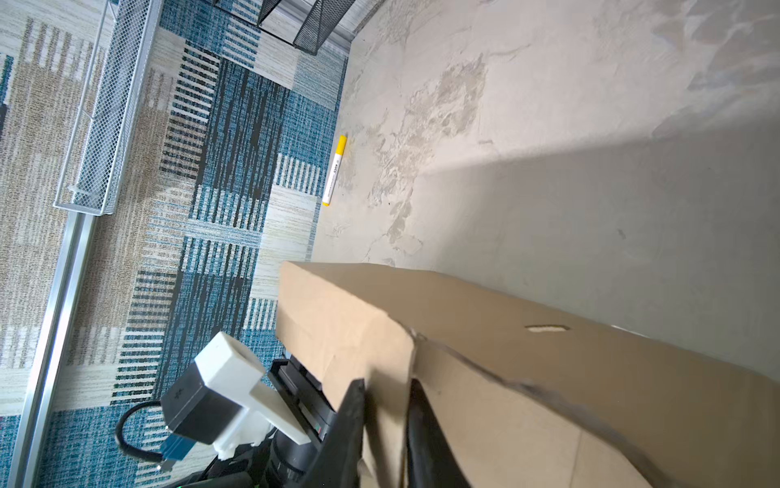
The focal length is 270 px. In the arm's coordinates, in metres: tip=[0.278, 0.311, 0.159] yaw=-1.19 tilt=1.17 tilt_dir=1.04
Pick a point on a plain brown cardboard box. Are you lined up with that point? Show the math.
Plain brown cardboard box: pixel (556, 424)
Going straight down, the gripper lands at: (580, 377)
Error right in the picture ~ 0.048 m, ignoring height (the point only appears left of the landing spot because of the viewpoint)
Error up in the picture ~ -0.002 m
Picture right, in the arm's axes = (cos(yaw), sin(yaw)) = (cos(-1.19), sin(-1.19)) = (0.372, -0.928)
Picture up, in the arm's axes = (-sin(yaw), cos(yaw)) = (0.928, 0.372)
Move = error right * picture right + error up * picture up = 0.048 * (0.372, -0.928) + (-0.002) * (0.928, 0.372) = (0.016, -0.045) m
Goal = tip + move = (0.278, 0.311) + (0.016, -0.045) = (0.294, 0.266) m
Distance to move = sqrt(0.016**2 + (-0.045)**2) = 0.048 m
Lined up (within 0.02 m)? 0.048 >= 0.02, so no
